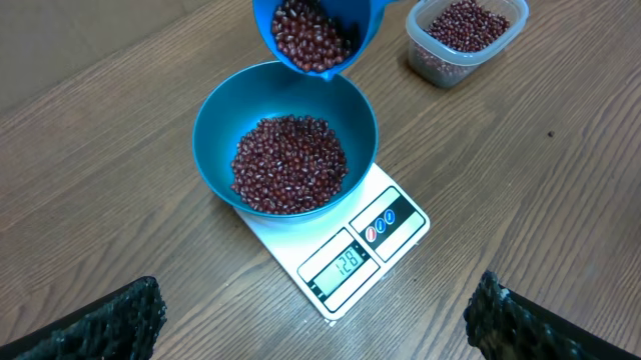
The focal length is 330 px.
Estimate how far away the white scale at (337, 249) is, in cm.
36.1
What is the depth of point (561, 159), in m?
0.408
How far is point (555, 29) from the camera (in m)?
0.512
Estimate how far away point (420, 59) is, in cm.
42.8
